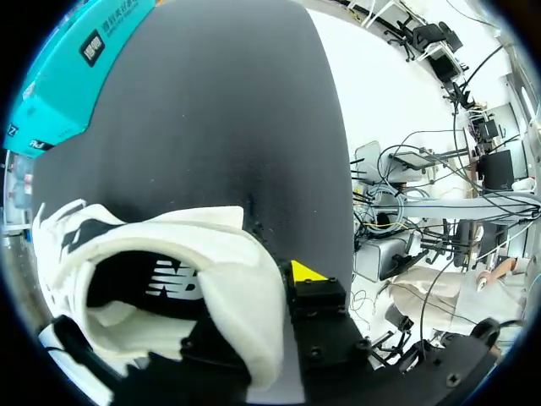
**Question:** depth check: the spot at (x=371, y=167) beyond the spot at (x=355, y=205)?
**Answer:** No

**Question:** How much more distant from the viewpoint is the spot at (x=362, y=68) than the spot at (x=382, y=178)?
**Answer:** ~46.5 cm

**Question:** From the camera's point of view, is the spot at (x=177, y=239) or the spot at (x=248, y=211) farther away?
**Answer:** The spot at (x=248, y=211)

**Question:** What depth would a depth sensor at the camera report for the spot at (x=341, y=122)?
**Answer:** ~23.5 cm

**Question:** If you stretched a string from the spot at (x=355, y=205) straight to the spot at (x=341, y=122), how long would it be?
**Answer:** ~82.1 cm

